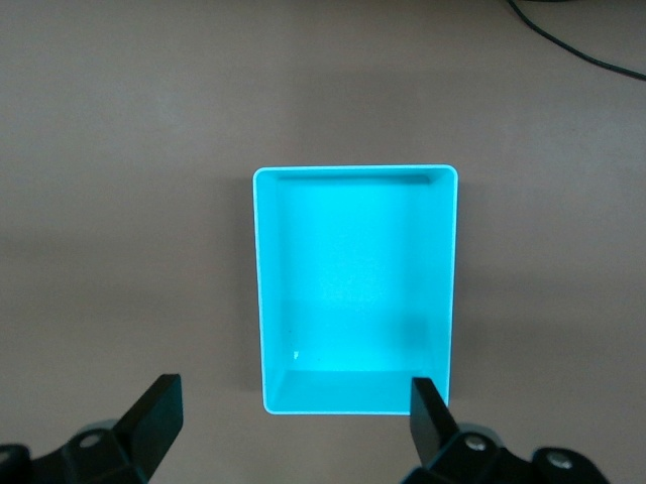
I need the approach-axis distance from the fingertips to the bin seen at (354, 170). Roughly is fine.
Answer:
14 inches
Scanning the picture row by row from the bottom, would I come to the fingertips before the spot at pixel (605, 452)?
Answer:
no
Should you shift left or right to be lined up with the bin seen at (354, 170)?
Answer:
right
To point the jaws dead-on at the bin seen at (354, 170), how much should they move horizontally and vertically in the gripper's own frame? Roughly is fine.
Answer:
2 inches to the right and 4 inches up
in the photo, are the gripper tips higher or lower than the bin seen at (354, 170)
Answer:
lower
